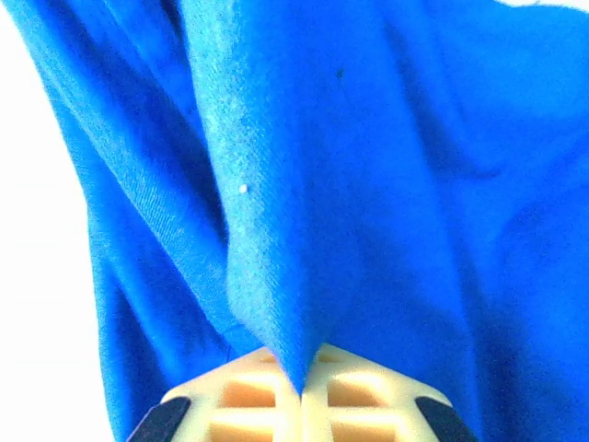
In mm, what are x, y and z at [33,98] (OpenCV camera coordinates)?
(-163, -78, 221)

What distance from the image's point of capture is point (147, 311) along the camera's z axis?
13.3 centimetres

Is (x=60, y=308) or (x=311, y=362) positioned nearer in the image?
(x=311, y=362)

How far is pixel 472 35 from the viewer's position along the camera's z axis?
0.16m

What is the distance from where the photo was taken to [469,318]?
0.14 metres

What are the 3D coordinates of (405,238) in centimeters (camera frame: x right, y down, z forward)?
(4.4, 0.5, 14.3)

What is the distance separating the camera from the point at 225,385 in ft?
0.23

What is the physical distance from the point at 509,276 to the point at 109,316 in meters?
0.16

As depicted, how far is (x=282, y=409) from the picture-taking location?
0.199 ft

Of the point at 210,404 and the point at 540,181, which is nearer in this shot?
the point at 210,404

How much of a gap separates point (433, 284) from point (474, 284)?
1.9cm

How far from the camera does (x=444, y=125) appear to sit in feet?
0.50

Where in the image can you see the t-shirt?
[286,276]

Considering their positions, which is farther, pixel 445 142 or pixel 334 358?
pixel 445 142

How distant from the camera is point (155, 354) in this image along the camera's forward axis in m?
0.14

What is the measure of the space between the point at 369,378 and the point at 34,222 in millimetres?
203

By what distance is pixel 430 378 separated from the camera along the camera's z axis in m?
0.13

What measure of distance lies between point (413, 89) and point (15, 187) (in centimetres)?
21.8
